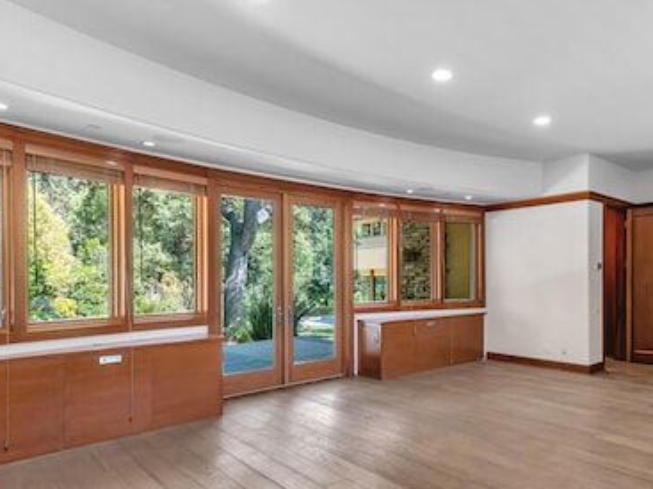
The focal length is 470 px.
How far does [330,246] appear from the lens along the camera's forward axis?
6229 mm

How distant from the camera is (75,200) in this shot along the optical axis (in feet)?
14.6

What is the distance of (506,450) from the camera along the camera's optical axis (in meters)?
3.37

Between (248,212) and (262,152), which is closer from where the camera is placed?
(262,152)

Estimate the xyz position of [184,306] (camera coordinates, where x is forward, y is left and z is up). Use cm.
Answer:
(503, 139, -66)

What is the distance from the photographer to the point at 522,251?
6.81 metres

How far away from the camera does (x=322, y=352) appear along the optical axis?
6133 mm

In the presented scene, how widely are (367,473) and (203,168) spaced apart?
347 centimetres

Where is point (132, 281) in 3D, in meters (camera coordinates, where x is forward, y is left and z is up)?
(4.67, 1.74, -0.37)

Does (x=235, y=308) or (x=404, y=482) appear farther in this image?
(x=235, y=308)

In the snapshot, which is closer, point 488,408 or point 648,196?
point 488,408

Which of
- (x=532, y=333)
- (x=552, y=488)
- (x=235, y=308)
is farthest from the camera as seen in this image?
(x=532, y=333)

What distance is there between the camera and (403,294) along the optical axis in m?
6.85

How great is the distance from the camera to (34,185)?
13.9ft

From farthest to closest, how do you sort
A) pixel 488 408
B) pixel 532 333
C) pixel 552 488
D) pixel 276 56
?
pixel 532 333
pixel 488 408
pixel 276 56
pixel 552 488

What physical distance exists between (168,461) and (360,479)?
148cm

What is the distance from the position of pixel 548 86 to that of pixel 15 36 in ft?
12.7

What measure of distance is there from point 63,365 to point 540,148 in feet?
18.5

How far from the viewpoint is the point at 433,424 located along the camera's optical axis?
4096 mm

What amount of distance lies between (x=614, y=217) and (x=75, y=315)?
7.26 metres

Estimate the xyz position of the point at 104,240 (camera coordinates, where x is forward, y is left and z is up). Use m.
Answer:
(4.59, 1.93, 0.00)

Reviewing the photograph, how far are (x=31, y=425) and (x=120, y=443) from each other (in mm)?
624

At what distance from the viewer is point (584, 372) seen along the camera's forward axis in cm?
579
